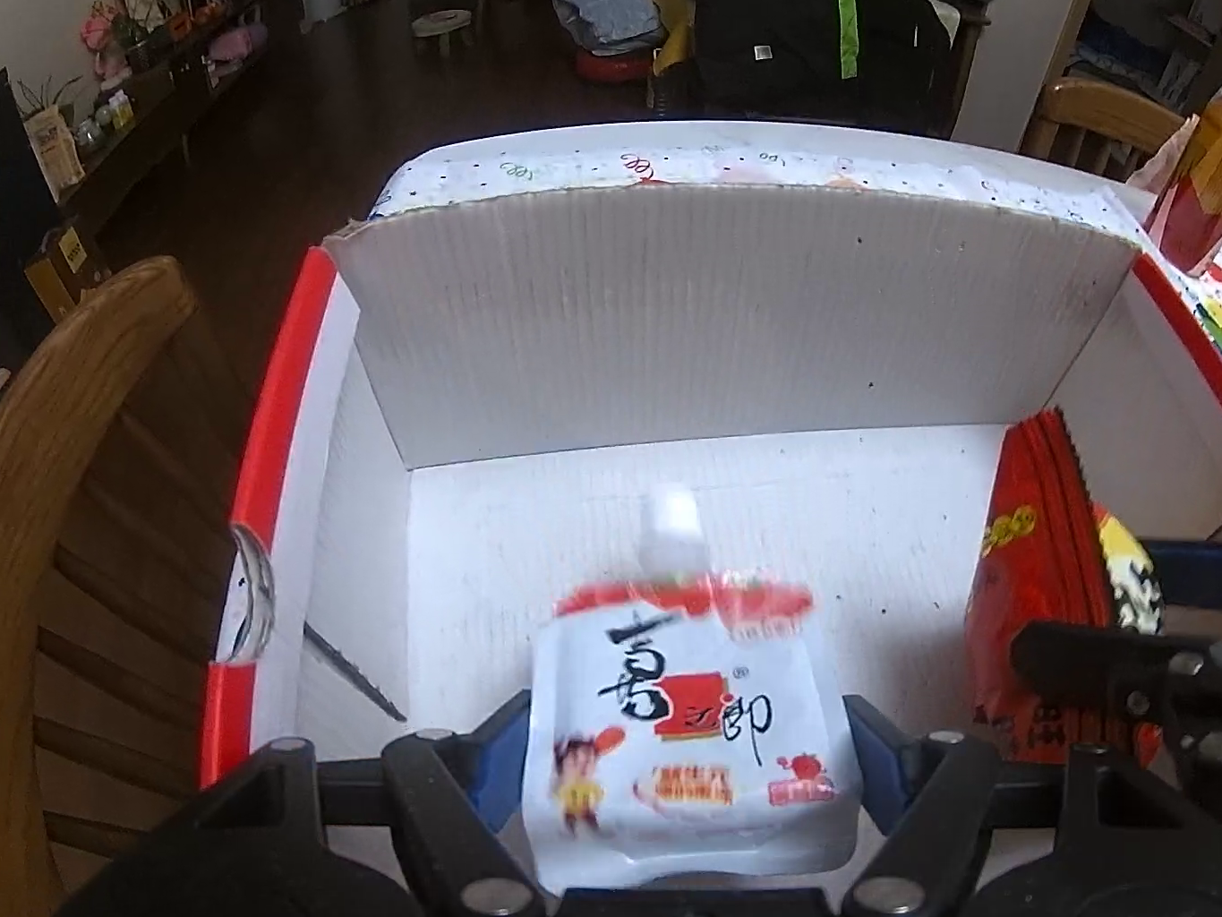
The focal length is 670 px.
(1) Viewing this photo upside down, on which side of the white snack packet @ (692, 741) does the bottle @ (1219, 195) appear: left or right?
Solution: left
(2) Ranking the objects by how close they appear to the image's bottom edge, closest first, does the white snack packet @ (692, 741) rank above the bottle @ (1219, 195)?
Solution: yes
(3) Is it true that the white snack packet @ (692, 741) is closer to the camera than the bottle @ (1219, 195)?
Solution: yes
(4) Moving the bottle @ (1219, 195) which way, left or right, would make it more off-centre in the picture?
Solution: right
